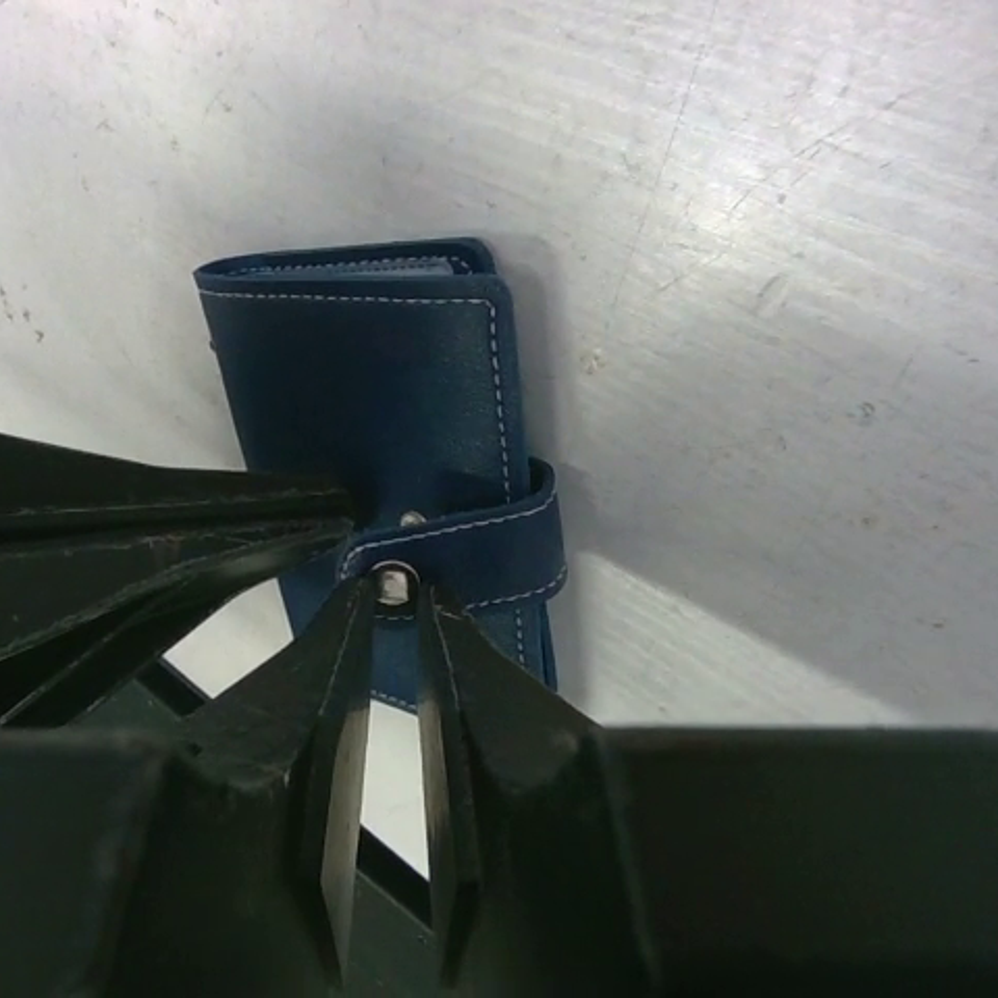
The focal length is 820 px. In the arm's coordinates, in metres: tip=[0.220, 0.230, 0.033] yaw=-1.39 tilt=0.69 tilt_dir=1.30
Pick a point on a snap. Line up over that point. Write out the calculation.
Snap: at (391, 587)
Spot straight below the gripper: (400, 592)
Error right in the picture ≈ -0.002 m
Error up in the picture ≈ 0.000 m
Picture right, in the arm's axes = (cos(yaw), sin(yaw)) = (cos(-1.39), sin(-1.39)) = (0.180, -0.984)
Picture up, in the arm's axes = (-sin(yaw), cos(yaw)) = (0.984, 0.180)
Move = error right × picture right + error up × picture up = -0.002 × (0.180, -0.984) + 0.000 × (0.984, 0.180) = (0.000, 0.002) m
New position = tip + move = (0.220, 0.230) + (0.000, 0.002) = (0.220, 0.232) m
Distance to move = √(0.000² + 0.002²) = 0.002 m
Lined up before moving (within 0.02 m)? 0.002 < 0.02, so yes
